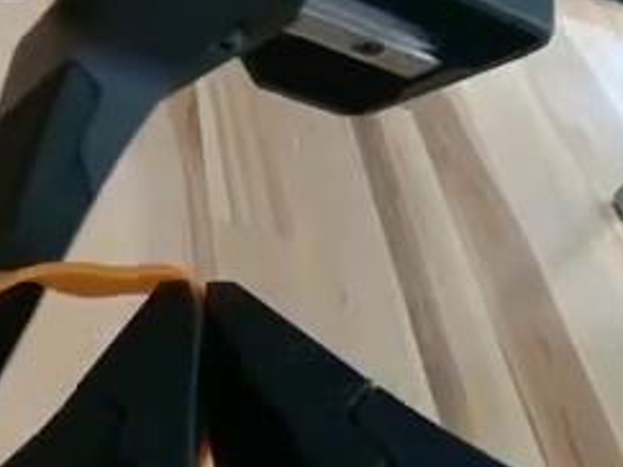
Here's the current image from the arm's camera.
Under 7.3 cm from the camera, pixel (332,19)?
Nope.

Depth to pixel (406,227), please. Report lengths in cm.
41.2 cm.

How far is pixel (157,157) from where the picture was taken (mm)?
359 mm.

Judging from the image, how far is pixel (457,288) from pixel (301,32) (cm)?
26.3 cm.

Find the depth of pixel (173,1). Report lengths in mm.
113 mm.

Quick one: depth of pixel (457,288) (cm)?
40.0 cm.

